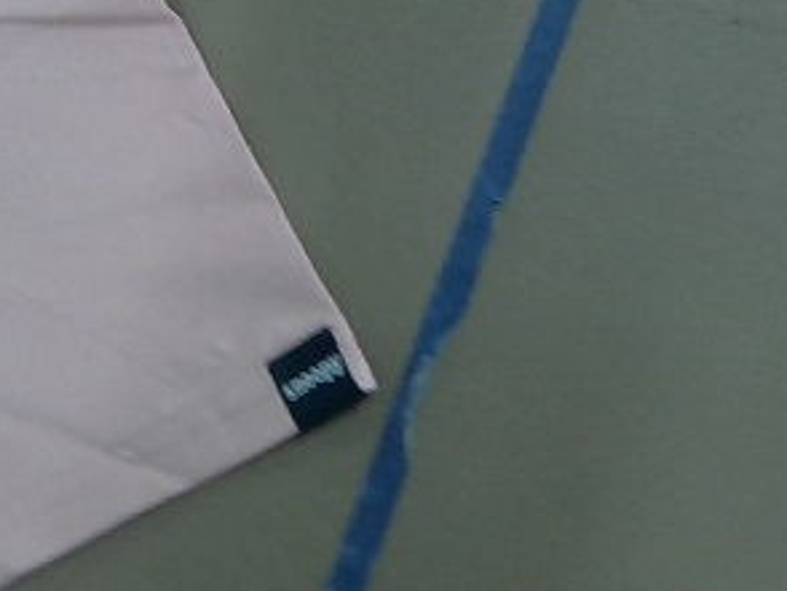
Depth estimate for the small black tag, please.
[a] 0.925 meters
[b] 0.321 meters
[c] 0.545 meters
[b]
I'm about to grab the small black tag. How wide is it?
0.019 meters.
